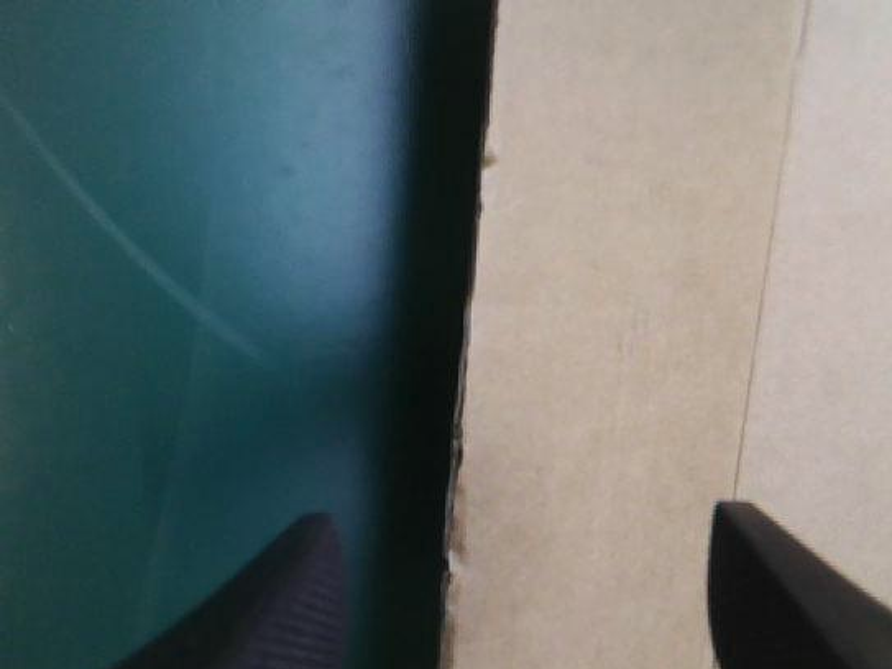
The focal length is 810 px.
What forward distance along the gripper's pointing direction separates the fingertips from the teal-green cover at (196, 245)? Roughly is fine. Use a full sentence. Looking down the gripper's axis, the fingertips are behind the teal-green cover at (196, 245) by 7 cm.
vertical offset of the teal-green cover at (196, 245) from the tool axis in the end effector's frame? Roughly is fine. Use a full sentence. In the end effector frame, the vertical misalignment between the approach axis and the teal-green cover at (196, 245) is 3 cm up.
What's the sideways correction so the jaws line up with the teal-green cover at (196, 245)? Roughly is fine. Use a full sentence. To line the gripper up with the teal-green cover at (196, 245), it needs to move 7 cm left.
